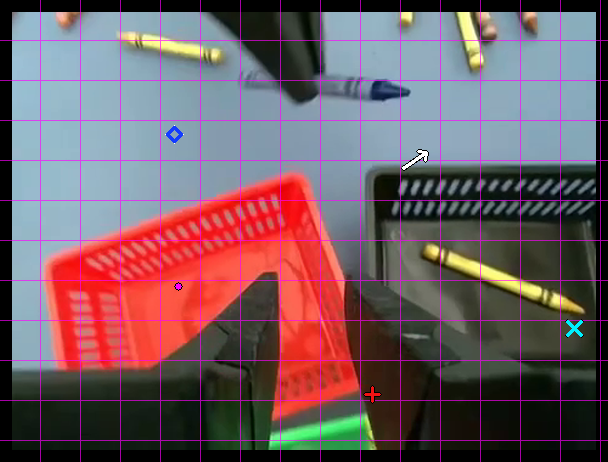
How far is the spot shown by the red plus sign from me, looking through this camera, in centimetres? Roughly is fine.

9

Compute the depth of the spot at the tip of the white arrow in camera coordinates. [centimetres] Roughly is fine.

27

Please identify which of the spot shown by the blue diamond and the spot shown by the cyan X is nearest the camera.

spot shown by the cyan X

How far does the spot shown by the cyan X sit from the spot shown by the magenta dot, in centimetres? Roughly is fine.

24

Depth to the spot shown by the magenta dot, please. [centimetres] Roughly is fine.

25

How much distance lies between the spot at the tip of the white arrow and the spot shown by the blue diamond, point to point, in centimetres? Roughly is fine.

18

